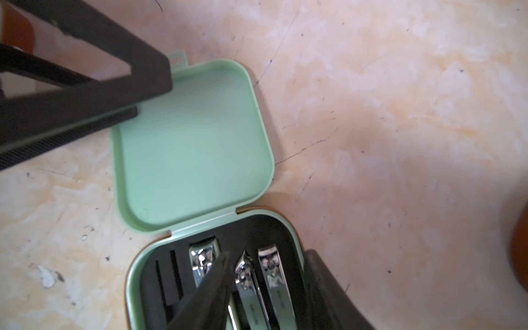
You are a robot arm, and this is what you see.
Query: What planar move lines the claw up with the green case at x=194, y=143, no forward motion? Measure in centimetres.
Result: left: 5.4 and up: 3.7
Query: How far to the left or right of where the gripper is pointing is the clippers? Measure in centimetres.
Result: right: 0.3
Query: If the end effector travels 10cm straight along where it's pointed, does it stop short of the green case?
Result: no
